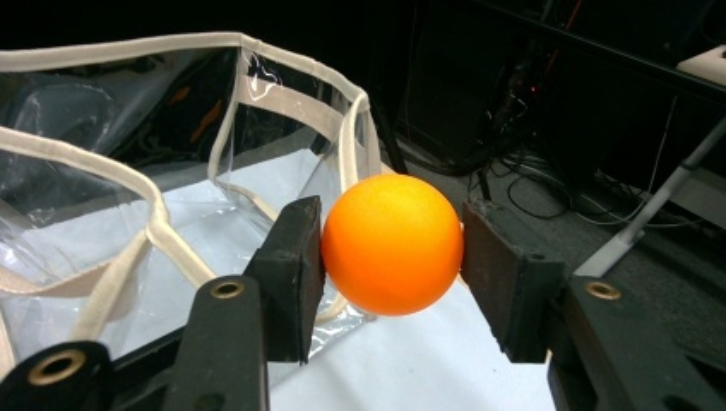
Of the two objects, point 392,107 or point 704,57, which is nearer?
point 704,57

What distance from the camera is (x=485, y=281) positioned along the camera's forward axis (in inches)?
3.35

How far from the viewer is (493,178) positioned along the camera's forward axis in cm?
167.9

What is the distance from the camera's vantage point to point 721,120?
1082mm

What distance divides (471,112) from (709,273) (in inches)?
41.68

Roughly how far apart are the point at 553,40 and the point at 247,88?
0.86m

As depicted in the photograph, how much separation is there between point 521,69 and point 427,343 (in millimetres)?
1610

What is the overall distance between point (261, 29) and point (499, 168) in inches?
47.78

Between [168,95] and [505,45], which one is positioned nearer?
[168,95]

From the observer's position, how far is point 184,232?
390mm

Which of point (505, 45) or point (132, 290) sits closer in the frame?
point (132, 290)

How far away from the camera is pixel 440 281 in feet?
0.30

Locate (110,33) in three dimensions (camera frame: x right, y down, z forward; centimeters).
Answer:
(-52.1, -35.4, 76.3)

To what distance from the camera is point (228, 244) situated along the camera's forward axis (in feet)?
1.27

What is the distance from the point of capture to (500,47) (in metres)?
1.35

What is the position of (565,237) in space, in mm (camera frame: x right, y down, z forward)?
(790, 126, 1439)

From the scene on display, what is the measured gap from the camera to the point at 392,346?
0.32 m
